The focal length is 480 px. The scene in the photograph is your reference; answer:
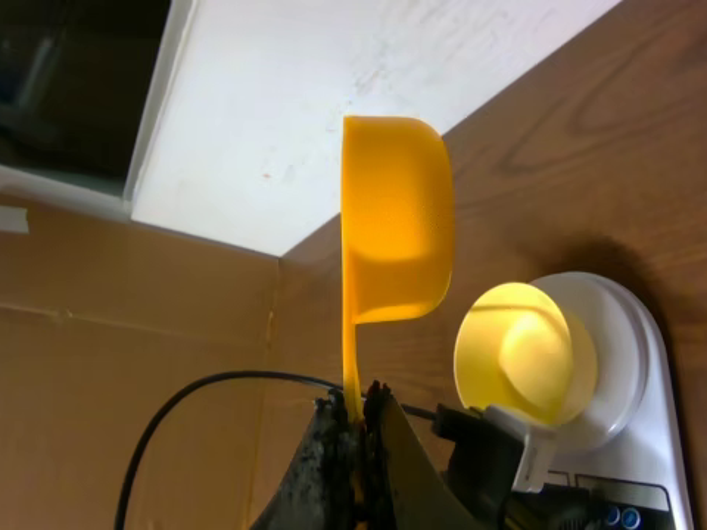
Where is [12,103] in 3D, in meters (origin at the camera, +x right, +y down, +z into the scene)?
(-0.588, -0.278, 0.804)

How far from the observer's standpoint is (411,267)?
111 mm

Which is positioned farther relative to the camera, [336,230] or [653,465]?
[336,230]

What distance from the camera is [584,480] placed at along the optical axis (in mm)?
358

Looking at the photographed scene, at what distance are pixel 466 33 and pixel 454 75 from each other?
0.202ft

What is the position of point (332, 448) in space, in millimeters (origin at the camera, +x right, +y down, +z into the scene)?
(-3, 27, 72)

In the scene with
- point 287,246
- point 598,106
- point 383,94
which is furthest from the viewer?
point 287,246

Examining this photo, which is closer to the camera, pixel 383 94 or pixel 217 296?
pixel 383 94

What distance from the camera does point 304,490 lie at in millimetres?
62

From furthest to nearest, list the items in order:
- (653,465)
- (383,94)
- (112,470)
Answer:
(112,470), (383,94), (653,465)

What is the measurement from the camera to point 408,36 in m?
0.51

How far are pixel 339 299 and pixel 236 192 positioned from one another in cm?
27.2

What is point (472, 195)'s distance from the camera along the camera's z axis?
58.0 cm

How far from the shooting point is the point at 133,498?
87.2 cm

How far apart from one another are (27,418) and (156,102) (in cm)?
60.1

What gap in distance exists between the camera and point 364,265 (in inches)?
4.33

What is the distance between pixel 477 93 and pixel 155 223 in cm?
73.3

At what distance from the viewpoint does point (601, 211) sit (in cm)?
42.1

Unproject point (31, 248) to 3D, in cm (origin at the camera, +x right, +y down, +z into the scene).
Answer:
(-61.6, -3.2, 89.6)

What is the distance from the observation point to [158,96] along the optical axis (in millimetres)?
652

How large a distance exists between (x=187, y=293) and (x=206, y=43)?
24.03 inches

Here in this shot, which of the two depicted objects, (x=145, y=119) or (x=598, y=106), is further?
(x=145, y=119)

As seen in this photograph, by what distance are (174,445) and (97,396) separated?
17.3 cm
